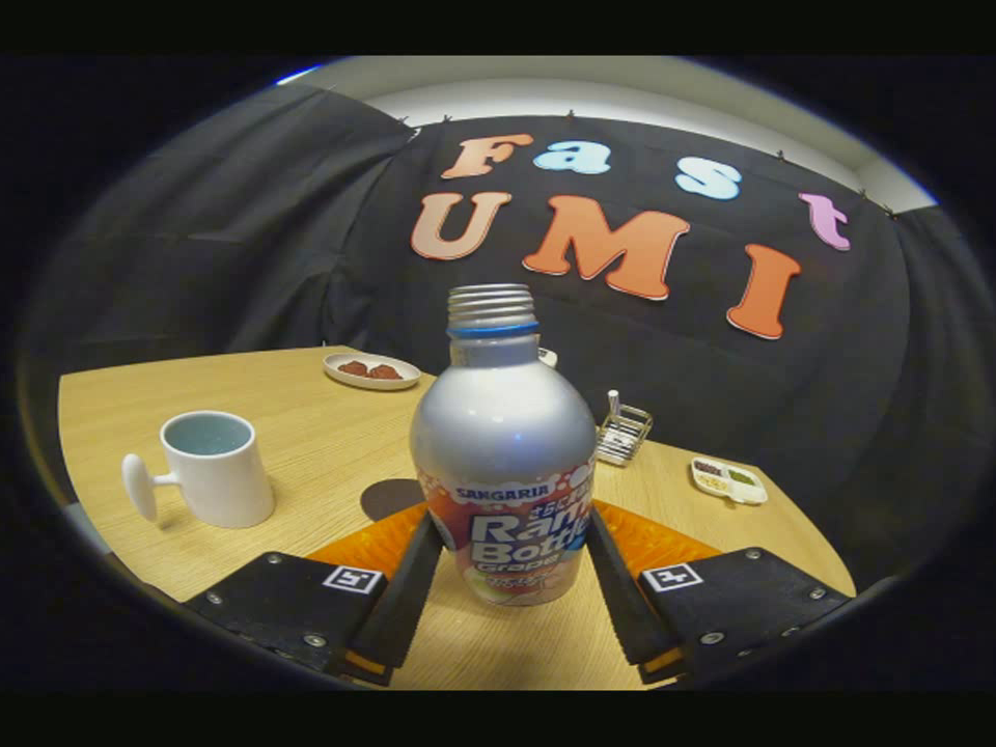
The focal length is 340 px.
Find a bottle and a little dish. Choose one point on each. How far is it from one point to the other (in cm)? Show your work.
Bottle: at (505, 458), depth ≈ 9.1 cm
Little dish: at (728, 480), depth ≈ 48.9 cm
Difference in the image plane ≈ 43.5 cm
Depth difference = 48.9 - 9.1 = 39.8 cm
Total distance = √(difference in the image plane² + depth difference²) = √(43.5² + 39.8²) = 59.0 cm
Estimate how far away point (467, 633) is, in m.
0.159
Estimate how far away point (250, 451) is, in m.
0.193
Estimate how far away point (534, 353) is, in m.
0.106
